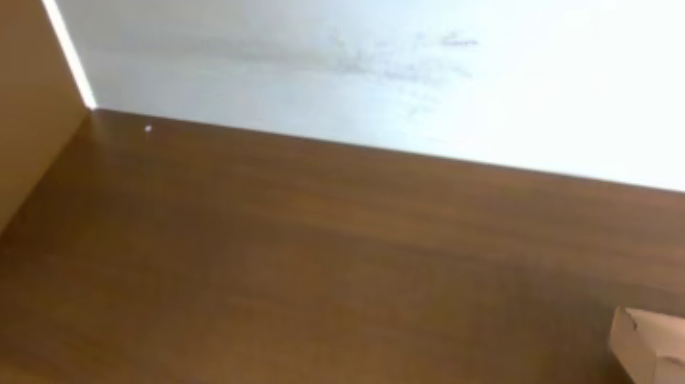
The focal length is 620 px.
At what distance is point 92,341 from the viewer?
0.644m

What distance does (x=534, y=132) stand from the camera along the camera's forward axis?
774mm

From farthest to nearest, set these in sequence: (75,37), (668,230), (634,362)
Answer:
(75,37)
(668,230)
(634,362)

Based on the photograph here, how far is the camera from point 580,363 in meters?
0.635

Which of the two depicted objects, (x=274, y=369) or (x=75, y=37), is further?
(x=75, y=37)

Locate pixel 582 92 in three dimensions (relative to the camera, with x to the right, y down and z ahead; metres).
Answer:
(0.253, -0.105, 0.723)

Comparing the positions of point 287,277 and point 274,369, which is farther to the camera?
point 287,277

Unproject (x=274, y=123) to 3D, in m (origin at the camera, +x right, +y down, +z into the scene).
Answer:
(-0.096, -0.094, 0.858)

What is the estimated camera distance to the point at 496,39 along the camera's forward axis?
2.297 ft

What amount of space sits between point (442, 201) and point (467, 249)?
0.245 feet

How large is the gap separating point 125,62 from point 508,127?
509 mm

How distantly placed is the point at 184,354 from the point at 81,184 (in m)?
0.315

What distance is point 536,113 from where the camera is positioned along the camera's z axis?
75.6cm

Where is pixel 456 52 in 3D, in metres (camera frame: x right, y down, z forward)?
(0.121, -0.152, 0.721)

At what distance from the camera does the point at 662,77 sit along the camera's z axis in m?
0.691

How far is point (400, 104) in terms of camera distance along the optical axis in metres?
0.790

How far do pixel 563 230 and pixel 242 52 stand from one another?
0.436m

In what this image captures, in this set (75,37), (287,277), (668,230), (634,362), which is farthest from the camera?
(75,37)

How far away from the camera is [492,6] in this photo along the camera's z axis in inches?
26.54

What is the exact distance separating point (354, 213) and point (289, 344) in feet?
0.639

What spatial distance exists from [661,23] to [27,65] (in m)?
0.720

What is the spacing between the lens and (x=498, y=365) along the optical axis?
63.2cm

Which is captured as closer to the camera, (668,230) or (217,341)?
(217,341)
